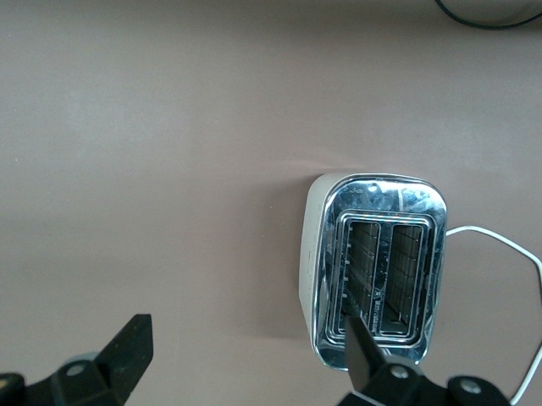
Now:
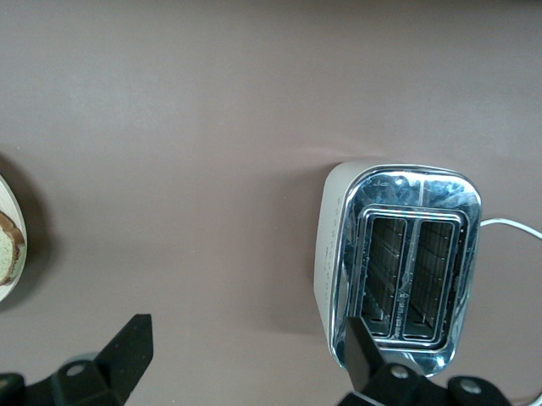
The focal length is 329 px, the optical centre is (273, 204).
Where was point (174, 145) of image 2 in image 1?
[166, 157]
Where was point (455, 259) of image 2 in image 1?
[425, 259]
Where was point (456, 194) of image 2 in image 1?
[424, 199]
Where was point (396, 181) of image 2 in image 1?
[370, 188]
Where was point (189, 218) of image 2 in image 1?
[180, 227]
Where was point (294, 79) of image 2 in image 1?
[279, 97]
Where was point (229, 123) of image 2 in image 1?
[219, 138]
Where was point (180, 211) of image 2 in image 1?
[172, 220]
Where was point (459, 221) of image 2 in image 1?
[427, 224]
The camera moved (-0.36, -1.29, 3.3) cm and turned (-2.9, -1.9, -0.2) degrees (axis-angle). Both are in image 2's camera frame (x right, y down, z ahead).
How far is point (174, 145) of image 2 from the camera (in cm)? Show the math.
Match in image 1: (166, 157)
Lens distortion: small
Without the rotation = (166, 157) rotated by (2.9, 1.9, 0.2) degrees = (177, 140)
Parallax in y = 140 - 145 = -5 px, too small to triangulate
Estimated depth: about 51.6 cm
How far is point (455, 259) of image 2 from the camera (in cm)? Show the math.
Match in image 1: (425, 259)
Lens distortion: small
Without the rotation = (425, 259) rotated by (2.9, 1.9, 0.2) degrees = (437, 243)
Parallax in x = 437 - 455 = -18 px
Pixels from centre = 437 - 273 = 164 px
Depth = (focal length * move right - pixels from centre * move ahead) / parallax = (329 * (-0.36) - 164 * 3.3) / (-18) = (-118.44 - 541.2) / (-18) = -659.64 / (-18) = 36.6 cm
